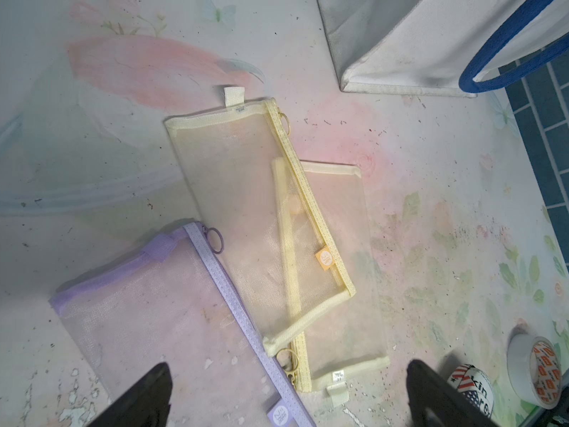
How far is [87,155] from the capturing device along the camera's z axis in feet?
0.684

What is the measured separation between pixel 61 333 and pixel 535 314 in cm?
64.9

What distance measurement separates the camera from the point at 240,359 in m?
0.216

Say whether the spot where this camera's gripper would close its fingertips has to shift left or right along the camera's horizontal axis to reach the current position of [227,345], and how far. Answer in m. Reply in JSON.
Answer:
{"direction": "left", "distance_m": 0.054}

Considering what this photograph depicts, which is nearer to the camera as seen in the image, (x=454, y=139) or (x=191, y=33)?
(x=191, y=33)

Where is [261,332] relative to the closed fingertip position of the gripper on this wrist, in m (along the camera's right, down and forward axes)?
(-0.024, 0.051, 0.132)

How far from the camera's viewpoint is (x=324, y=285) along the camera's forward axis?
0.261 meters

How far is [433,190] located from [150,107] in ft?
1.248

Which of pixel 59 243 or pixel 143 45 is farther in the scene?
pixel 143 45

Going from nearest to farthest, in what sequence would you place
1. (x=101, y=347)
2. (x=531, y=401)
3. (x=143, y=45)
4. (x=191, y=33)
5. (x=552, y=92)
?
(x=101, y=347), (x=143, y=45), (x=191, y=33), (x=531, y=401), (x=552, y=92)

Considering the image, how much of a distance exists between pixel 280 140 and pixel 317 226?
0.102 m

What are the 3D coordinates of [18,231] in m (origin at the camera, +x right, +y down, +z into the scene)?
(-0.198, 0.012, 0.182)

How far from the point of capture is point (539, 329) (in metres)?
0.391

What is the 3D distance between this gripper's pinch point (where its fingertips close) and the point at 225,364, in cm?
15.0

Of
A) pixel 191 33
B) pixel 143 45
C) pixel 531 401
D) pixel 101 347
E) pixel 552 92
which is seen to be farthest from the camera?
pixel 552 92

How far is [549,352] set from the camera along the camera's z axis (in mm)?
354

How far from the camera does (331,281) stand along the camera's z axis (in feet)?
0.870

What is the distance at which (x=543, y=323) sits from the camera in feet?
1.312

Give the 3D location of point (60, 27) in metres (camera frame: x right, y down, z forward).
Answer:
(-0.195, -0.152, 0.224)

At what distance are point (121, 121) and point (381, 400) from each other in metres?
0.379

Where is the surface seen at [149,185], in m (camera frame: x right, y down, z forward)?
(-0.122, -0.023, 0.221)

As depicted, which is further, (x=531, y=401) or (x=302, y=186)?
(x=531, y=401)

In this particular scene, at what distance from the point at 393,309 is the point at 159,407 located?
27.9 centimetres

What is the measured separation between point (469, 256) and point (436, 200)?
0.099 meters

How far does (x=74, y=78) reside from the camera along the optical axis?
0.718 ft

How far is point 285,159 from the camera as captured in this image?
0.277m

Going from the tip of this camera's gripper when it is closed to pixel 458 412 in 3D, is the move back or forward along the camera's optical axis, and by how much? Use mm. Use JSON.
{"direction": "back", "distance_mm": 31}
